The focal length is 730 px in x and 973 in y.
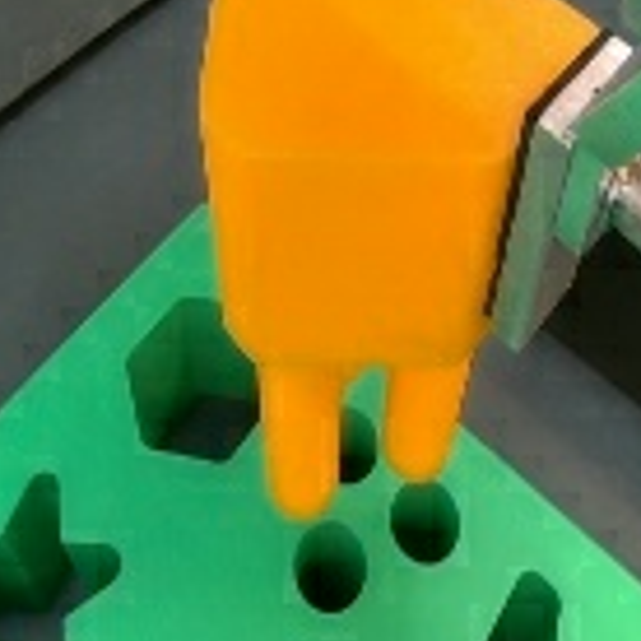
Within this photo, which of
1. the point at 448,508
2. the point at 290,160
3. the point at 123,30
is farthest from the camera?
the point at 123,30

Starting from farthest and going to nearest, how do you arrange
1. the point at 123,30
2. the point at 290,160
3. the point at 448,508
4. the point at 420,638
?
the point at 123,30, the point at 448,508, the point at 420,638, the point at 290,160

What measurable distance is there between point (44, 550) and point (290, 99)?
178 mm

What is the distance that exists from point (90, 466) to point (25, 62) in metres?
0.216

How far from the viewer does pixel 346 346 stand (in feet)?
0.439

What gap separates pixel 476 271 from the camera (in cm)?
12.3

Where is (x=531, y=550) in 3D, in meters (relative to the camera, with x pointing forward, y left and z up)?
(0.220, -0.065, -0.053)

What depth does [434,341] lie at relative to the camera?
13.3cm

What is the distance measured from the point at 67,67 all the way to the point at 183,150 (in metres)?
0.084

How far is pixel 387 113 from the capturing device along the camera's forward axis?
11.2 cm

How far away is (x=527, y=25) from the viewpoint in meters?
0.123

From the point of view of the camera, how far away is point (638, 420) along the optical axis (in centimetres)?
29.9

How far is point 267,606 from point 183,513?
1.35 inches

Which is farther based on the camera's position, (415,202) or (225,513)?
(225,513)

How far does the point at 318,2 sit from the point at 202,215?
0.164 metres

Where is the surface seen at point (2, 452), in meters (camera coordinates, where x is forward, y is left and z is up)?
(0.233, 0.101, -0.031)

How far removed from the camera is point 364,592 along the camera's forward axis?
214 millimetres

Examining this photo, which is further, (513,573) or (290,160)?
(513,573)

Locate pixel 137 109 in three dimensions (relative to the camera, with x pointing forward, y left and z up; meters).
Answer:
(0.381, 0.095, 0.083)

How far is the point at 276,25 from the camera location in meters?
0.122

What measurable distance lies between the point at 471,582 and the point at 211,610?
77 mm

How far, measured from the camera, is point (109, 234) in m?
0.341

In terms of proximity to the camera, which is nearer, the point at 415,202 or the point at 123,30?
the point at 415,202
